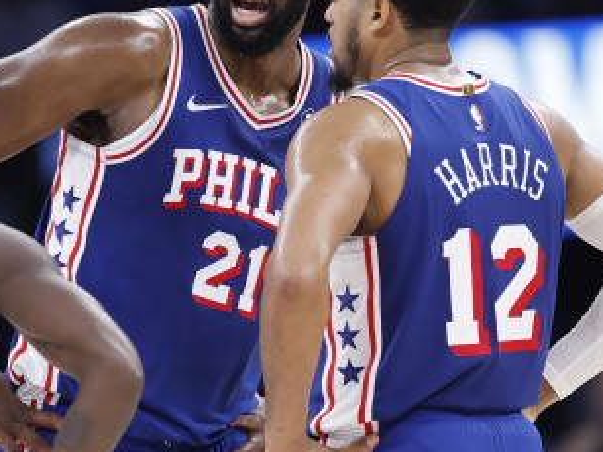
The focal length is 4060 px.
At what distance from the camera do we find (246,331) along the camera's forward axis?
10.6 m

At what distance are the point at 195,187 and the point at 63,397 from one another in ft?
2.12

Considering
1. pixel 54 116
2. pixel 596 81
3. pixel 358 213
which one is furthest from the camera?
pixel 596 81

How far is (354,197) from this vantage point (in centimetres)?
869

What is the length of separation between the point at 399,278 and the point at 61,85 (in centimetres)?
161

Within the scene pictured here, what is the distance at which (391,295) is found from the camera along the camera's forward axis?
906cm

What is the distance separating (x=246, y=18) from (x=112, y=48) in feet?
1.44

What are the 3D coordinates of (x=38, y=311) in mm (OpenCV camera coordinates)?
(-543, 176, 8364)

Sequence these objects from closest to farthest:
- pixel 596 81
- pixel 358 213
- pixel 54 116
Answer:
1. pixel 358 213
2. pixel 54 116
3. pixel 596 81

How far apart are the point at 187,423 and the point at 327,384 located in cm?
128

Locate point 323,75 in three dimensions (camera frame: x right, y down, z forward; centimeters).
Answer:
(6, -41, 1115)

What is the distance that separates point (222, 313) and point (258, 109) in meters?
0.59

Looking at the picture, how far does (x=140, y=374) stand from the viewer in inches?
337

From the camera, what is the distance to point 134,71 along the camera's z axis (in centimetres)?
1042

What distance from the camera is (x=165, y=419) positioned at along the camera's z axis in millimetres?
10497

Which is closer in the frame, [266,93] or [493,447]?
[493,447]

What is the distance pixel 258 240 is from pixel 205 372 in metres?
0.37

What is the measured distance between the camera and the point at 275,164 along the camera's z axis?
10.7 m

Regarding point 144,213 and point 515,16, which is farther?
point 515,16

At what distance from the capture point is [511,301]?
920 centimetres

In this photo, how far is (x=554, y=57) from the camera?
66.2 feet

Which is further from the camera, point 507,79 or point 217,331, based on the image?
point 507,79

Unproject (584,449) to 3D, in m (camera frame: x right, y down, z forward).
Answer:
(1.23, 0.97, 17.67)
